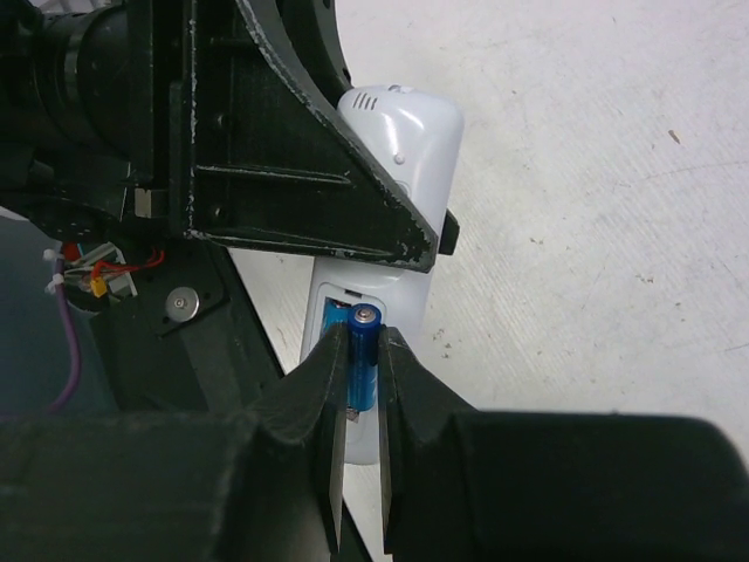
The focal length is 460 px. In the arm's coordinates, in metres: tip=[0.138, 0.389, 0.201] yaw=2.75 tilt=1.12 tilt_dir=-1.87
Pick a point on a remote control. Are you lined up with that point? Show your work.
Remote control: at (409, 141)
Going straight down, the gripper lands at: (363, 337)
Error right in the image ≈ 0.017 m
Error up in the image ≈ 0.060 m
Image right, in the arm's axes = (cos(yaw), sin(yaw)) = (cos(2.75), sin(2.75)) = (-0.924, 0.382)
Image up, in the arm's axes = (-sin(yaw), cos(yaw)) = (-0.382, -0.924)
Move = error right × image right + error up × image up = 0.017 × (-0.924, 0.382) + 0.060 × (-0.382, -0.924) = (-0.039, -0.049) m
Goal = tip + move = (0.138, 0.389) + (-0.039, -0.049) = (0.099, 0.340) m
Distance to move = √((-0.039)² + (-0.049)²) = 0.063 m
Lined up (within 0.02 m)? 0.063 ≥ 0.02, so no
